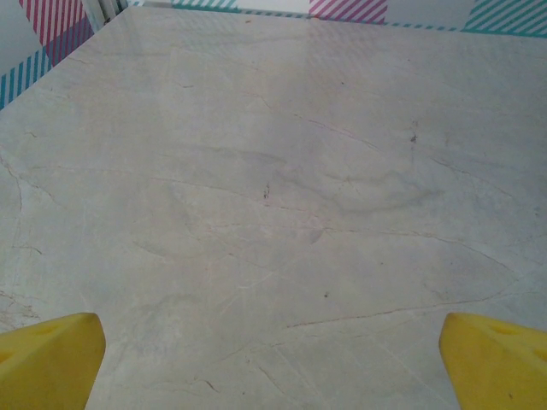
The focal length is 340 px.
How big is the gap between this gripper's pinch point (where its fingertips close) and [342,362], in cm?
6.6

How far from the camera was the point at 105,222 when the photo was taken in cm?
19.0

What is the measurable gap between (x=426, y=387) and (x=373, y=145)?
0.150m

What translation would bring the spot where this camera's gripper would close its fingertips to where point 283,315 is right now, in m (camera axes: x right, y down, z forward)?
(0.006, 0.015, 0.062)

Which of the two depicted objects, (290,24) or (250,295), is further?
(290,24)

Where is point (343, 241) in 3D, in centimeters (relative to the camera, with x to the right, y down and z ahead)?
(4.0, 1.9, 18.1)

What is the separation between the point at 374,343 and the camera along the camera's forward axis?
14.7cm

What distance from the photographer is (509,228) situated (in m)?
0.185

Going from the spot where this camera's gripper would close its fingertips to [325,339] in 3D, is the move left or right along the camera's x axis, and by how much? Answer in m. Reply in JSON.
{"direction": "right", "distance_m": 0.024}

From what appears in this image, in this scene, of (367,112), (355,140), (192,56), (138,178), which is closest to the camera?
(138,178)

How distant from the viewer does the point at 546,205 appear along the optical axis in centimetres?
19.6

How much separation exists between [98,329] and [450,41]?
1.264 feet

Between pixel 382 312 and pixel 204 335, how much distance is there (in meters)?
0.082

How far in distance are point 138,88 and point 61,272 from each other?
0.172 m

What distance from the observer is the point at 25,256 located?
0.176 metres

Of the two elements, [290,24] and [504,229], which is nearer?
[504,229]

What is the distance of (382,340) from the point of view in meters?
0.147

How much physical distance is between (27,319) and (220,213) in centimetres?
10.5

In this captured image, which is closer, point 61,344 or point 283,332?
point 61,344

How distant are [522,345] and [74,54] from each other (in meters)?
0.387

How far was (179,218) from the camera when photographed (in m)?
0.191

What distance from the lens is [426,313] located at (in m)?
0.155

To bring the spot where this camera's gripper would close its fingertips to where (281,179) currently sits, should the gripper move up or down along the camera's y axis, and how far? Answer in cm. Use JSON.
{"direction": "up", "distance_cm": 5.2}

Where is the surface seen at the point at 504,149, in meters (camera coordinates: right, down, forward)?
(0.162, -0.039, 0.228)

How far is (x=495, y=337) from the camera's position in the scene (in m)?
0.074

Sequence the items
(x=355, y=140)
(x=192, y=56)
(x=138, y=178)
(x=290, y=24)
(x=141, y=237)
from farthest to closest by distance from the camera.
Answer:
(x=290, y=24), (x=192, y=56), (x=355, y=140), (x=138, y=178), (x=141, y=237)

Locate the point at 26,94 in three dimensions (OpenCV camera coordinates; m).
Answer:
(-0.200, -0.092, 0.274)
